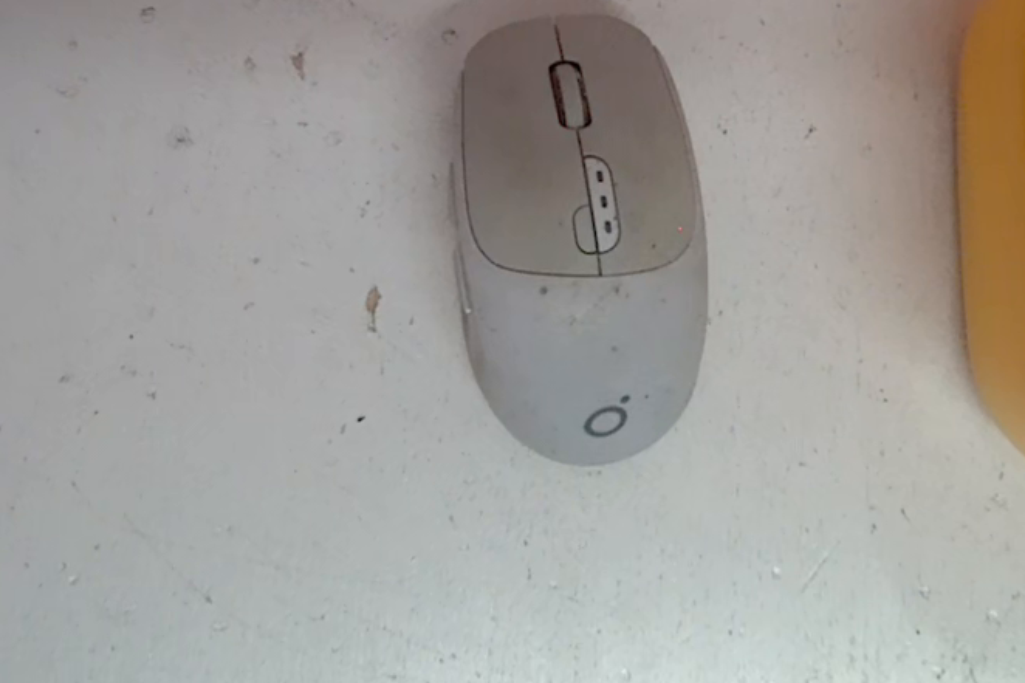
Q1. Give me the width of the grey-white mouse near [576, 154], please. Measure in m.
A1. 0.060

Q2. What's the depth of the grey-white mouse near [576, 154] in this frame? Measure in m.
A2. 0.253

